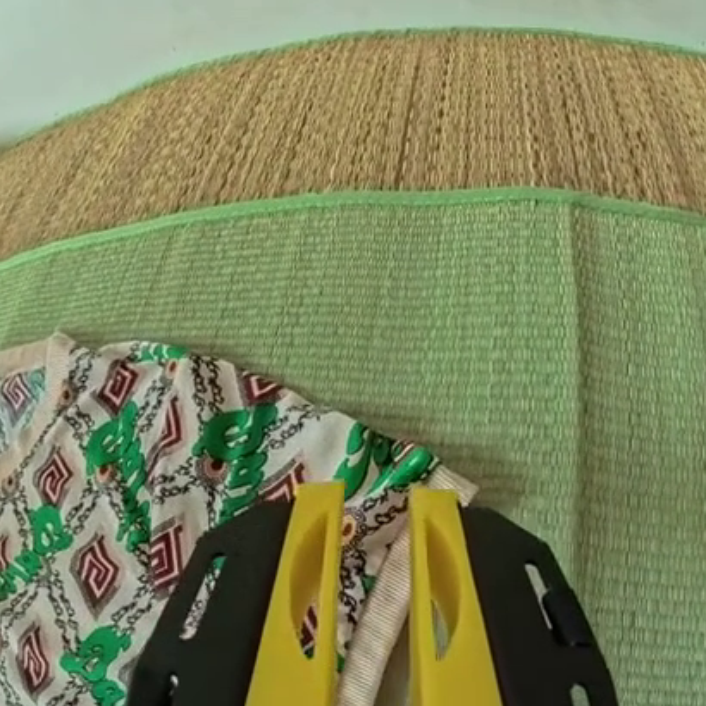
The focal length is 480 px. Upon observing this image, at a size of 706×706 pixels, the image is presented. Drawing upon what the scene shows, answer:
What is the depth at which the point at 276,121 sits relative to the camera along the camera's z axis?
0.438 m

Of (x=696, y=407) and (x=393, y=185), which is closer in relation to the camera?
(x=696, y=407)

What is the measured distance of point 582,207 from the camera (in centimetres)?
30.6

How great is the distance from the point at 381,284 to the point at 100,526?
238 millimetres

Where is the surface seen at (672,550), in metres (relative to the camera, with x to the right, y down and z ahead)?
(0.159, 0.087, 0.191)

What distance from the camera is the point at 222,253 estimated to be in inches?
14.23

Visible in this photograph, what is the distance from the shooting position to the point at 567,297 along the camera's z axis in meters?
0.273

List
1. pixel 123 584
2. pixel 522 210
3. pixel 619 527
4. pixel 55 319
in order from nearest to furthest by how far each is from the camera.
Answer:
pixel 619 527, pixel 123 584, pixel 522 210, pixel 55 319

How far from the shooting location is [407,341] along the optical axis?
28.2cm

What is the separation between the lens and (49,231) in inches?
18.69

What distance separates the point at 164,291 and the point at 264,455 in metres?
0.170

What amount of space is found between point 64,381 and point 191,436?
0.464ft

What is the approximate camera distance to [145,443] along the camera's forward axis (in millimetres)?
298

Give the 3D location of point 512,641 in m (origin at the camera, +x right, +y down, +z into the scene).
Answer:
(0.027, 0.046, 0.067)

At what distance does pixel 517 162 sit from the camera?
13.33 inches

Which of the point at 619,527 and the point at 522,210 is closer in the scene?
the point at 619,527

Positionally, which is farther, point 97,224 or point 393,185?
point 97,224

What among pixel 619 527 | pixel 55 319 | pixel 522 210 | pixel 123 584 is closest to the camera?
pixel 619 527

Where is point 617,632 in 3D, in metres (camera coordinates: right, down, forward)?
(0.126, 0.124, 0.177)

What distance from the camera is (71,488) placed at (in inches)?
11.79

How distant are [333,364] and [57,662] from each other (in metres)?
0.265

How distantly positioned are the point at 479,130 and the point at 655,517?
0.308 m

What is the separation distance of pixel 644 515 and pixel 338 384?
181 mm
